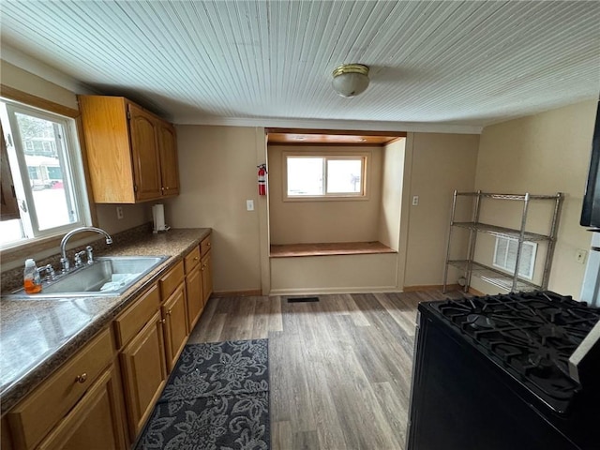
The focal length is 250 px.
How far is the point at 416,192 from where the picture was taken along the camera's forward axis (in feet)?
10.5

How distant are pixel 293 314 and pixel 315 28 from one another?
99.8 inches

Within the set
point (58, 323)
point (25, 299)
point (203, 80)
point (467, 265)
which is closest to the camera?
point (58, 323)

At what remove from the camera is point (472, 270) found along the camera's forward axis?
3.21 meters

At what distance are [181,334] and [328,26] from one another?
231cm

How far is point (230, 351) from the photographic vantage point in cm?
217

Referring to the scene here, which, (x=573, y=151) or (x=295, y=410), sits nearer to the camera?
(x=295, y=410)

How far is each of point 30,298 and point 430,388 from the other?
1930 mm

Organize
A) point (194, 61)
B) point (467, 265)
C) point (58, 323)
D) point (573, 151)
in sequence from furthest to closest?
point (467, 265) > point (573, 151) > point (194, 61) > point (58, 323)

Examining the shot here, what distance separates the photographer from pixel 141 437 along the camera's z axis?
4.71ft

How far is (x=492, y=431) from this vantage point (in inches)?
30.4

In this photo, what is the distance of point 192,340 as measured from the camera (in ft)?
7.58

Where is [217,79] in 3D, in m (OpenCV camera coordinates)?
(-0.58, -1.02, 1.73)

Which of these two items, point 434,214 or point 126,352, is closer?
point 126,352

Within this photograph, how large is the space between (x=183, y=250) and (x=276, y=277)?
1.42 m

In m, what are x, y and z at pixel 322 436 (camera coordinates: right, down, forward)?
(0.13, 1.25, 1.46)

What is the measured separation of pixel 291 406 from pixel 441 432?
0.98m

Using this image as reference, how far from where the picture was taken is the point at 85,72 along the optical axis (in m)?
1.64

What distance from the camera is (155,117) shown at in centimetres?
228

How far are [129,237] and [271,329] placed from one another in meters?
1.66

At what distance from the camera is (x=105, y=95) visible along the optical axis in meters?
2.03

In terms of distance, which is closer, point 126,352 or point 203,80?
point 126,352

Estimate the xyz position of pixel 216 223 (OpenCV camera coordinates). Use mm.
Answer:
(-1025, -17, 3018)
